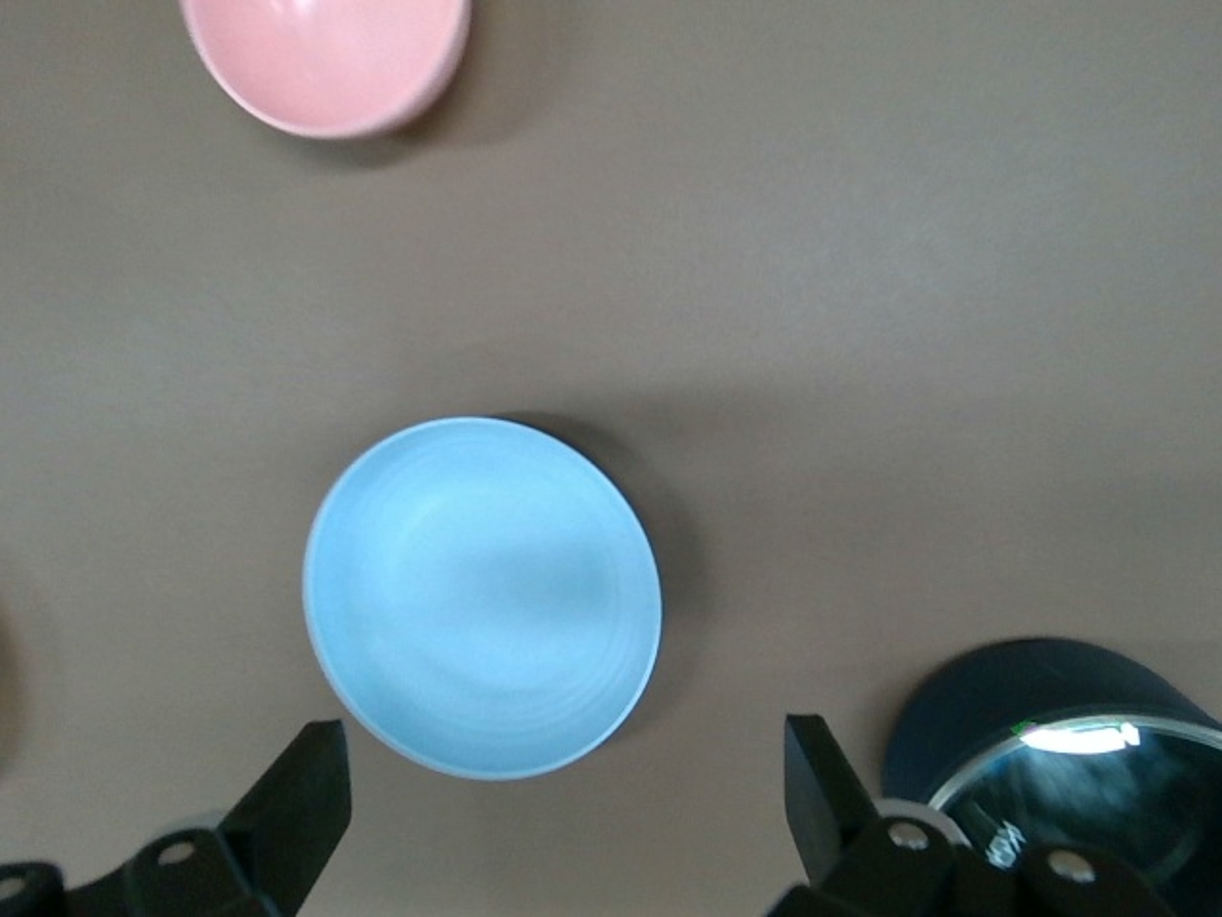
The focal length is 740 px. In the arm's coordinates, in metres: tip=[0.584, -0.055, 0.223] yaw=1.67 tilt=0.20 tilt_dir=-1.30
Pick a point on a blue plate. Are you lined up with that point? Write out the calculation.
Blue plate: pixel (482, 598)
Spot straight below the gripper: (680, 507)
Offset right in the picture ≈ -0.113 m
Offset up in the picture ≈ -0.056 m
Picture right, in the arm's axes = (cos(yaw), sin(yaw)) = (cos(1.67), sin(1.67)) = (-0.099, 0.995)
Picture up, in the arm's axes = (-sin(yaw), cos(yaw)) = (-0.995, -0.099)
Move = offset right × picture right + offset up × picture up = -0.113 × (-0.099, 0.995) + (-0.056) × (-0.995, -0.099) = (0.067, -0.107) m
New position = tip + move = (0.584, -0.055) + (0.067, -0.107) = (0.651, -0.162) m
Distance to move = √(0.067² + (-0.107)²) = 0.126 m
Lined up (within 0.02 m)? 0.126 ≥ 0.02, so no
